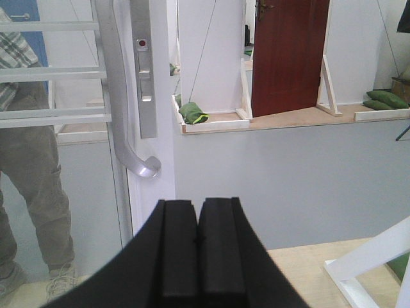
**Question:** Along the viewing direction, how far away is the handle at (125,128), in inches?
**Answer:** About 17.6 inches.

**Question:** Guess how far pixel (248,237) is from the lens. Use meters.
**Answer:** Estimated at 0.093 meters.

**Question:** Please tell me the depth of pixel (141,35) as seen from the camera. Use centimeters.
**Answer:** It's roughly 44.6 centimeters from the lens.

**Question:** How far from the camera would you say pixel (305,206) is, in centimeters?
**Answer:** I'd estimate 178.2 centimeters.

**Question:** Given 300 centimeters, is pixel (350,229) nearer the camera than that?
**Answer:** yes

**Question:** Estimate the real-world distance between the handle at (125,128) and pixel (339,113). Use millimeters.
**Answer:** ~3100 millimeters

